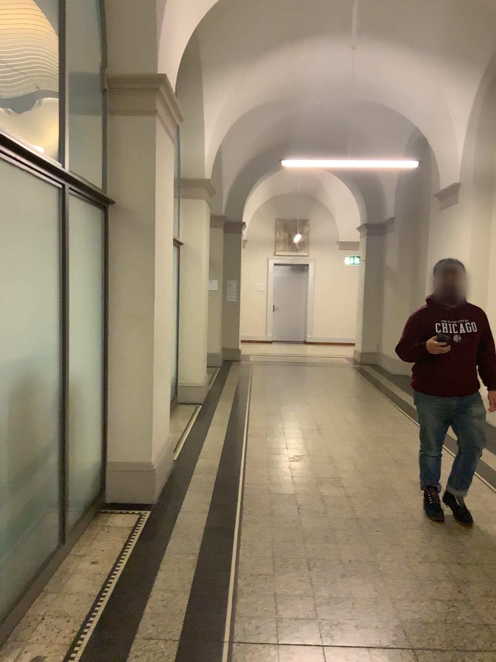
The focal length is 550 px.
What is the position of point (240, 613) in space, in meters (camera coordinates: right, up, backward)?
(-0.03, -1.40, -2.65)

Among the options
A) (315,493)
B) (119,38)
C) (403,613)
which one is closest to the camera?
(403,613)

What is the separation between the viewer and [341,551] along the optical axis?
3314 mm

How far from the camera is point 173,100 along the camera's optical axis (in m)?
4.40

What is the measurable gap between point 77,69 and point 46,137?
2.44 ft

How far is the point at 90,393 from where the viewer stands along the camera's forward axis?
3.97 m

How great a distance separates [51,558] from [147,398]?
4.17 feet

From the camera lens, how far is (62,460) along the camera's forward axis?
3107mm

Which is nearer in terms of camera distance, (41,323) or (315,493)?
(41,323)

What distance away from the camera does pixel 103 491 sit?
406 cm

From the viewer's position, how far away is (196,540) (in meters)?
3.40

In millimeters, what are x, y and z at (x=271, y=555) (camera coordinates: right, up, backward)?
(143, -1366, -3230)

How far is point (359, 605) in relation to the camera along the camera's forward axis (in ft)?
9.02

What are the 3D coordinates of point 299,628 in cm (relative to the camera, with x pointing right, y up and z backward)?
(24, -141, -255)

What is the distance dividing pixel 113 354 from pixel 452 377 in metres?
2.39

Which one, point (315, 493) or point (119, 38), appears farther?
point (315, 493)

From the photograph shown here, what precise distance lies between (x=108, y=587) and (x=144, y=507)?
3.48 ft

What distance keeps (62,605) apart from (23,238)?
1776mm

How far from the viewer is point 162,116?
4.11m

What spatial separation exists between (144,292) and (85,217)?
68cm

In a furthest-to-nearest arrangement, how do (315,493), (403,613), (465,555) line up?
(315,493)
(465,555)
(403,613)

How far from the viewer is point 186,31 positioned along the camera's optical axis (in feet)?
14.2
